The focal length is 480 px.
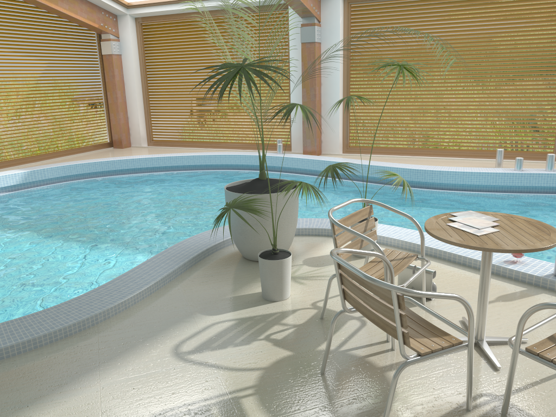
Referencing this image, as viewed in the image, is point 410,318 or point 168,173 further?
point 168,173

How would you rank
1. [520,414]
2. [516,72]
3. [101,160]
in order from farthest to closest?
[101,160] → [516,72] → [520,414]

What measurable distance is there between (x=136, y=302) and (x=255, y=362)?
1.20 meters

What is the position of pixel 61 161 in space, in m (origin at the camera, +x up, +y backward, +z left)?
(0.98, -10.06, 4.52)

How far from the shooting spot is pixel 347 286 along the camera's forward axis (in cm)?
245

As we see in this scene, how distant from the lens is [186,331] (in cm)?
311

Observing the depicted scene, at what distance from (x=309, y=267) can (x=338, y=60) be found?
632cm

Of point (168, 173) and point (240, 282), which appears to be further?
point (168, 173)

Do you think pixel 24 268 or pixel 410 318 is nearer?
pixel 410 318

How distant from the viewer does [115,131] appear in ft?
38.3

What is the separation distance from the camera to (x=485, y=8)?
8.52 metres

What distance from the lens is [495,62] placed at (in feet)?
28.5

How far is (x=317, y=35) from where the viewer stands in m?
9.16

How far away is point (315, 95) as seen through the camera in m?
9.40

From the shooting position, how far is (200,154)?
9928 millimetres

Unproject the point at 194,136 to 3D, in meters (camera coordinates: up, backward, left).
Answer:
(1.76, -11.71, 2.04)

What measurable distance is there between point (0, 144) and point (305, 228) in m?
13.8

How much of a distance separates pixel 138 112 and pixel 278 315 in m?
9.50

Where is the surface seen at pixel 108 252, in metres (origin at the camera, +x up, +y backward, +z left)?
(-0.49, -5.34, 1.88)

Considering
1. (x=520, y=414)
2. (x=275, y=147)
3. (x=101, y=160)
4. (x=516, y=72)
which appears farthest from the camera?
(x=275, y=147)

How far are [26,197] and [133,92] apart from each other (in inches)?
172

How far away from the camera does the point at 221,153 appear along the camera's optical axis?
9.92m

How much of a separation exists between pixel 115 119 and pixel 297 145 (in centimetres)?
463
